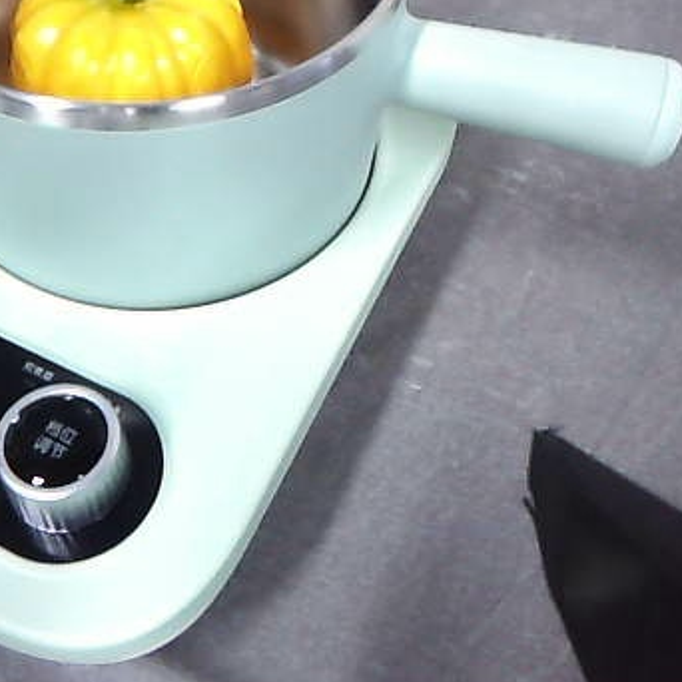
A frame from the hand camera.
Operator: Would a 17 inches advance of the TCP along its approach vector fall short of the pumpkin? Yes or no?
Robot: No
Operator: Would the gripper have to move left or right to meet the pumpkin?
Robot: Left
